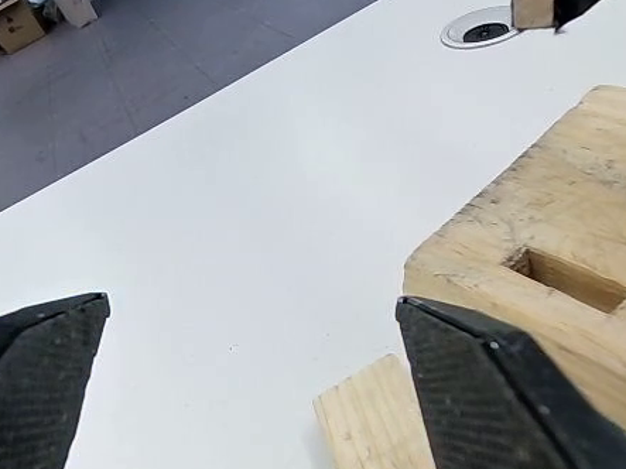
In this image, the depth of the point at (613, 180) is roughly 18.8 cm.
The point at (252, 338) lies at roughly 21.0 cm from the camera.
The point at (247, 164) appears at a camera distance of 32.2 cm.
The depth at the point at (599, 139) is 20.8 cm.
Relative to the camera, the point at (260, 198) sits at a depth of 29.0 cm.
distance from the point at (613, 180) to the point at (247, 164) is roughly 21.5 cm
